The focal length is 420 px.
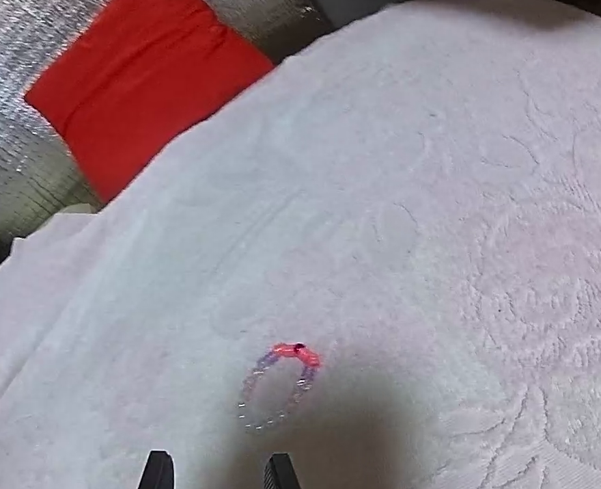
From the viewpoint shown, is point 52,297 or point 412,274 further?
point 52,297

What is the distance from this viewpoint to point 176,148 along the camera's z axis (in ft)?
1.876

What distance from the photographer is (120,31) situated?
0.698 m

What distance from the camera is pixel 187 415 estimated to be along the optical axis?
0.256m

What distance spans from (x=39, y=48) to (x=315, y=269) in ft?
2.717

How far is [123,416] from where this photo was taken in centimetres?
29.0

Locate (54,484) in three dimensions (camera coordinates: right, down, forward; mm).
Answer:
(-221, 212, 287)

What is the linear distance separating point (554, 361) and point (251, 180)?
311 mm

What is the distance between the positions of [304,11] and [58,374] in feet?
2.847

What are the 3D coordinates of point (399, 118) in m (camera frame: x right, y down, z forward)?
(0.087, -0.110, 0.345)

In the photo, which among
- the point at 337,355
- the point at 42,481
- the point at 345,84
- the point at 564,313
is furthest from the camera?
the point at 345,84

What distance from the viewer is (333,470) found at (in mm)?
184

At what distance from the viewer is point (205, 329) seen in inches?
11.85

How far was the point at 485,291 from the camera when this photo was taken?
212 millimetres

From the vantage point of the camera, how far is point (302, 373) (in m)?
0.232

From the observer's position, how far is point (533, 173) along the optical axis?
24.2cm

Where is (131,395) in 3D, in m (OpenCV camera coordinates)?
(-0.135, 0.119, 0.301)

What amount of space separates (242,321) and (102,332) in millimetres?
197

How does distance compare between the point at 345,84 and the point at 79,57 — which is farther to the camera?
the point at 79,57

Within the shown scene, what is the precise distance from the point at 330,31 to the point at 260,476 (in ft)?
3.095

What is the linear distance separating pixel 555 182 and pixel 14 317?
68.3 centimetres

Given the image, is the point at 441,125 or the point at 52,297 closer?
the point at 441,125

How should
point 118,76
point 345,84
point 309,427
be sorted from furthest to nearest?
point 118,76 > point 345,84 > point 309,427
